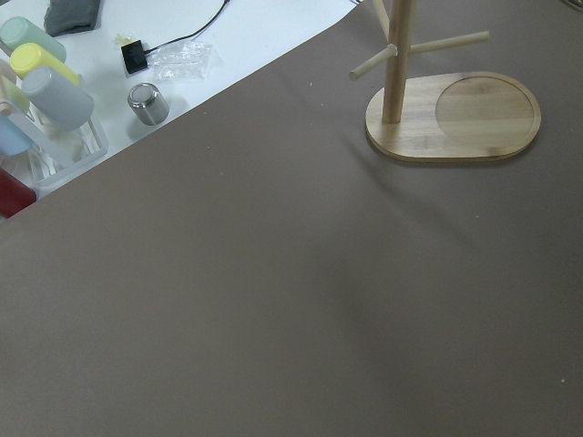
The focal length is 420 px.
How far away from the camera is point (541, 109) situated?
1.801 feet

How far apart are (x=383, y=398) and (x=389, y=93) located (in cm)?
34.6

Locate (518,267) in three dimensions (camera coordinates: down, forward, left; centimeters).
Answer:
(5.1, 47.0, -25.2)

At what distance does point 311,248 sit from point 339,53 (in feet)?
1.04

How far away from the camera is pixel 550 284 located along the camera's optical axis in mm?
458

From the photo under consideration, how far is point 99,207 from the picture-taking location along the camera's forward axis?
585 millimetres

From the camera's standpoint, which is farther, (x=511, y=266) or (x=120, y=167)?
(x=120, y=167)

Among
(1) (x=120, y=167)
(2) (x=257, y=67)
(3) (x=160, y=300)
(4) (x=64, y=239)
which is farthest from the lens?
(2) (x=257, y=67)

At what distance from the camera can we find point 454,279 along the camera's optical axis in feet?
1.56

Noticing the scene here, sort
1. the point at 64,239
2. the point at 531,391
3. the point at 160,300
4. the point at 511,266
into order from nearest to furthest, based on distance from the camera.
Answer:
the point at 531,391, the point at 511,266, the point at 160,300, the point at 64,239

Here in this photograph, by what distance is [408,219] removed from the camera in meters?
0.51

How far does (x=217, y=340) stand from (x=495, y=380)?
297 millimetres

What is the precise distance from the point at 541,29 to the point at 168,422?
27.97 inches

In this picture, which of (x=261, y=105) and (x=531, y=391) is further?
(x=261, y=105)

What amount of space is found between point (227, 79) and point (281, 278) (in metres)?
0.44

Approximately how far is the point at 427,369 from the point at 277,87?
0.43m

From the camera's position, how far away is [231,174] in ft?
1.89

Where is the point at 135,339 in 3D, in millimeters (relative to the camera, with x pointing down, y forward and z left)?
(139, 499, 184)

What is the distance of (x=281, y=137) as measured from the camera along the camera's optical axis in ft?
1.94

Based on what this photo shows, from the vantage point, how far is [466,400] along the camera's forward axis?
1.389 ft

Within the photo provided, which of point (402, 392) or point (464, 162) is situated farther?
point (464, 162)

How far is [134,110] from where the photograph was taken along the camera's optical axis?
28.93 inches

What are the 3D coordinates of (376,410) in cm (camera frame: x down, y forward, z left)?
(19.3, 43.1, -8.6)
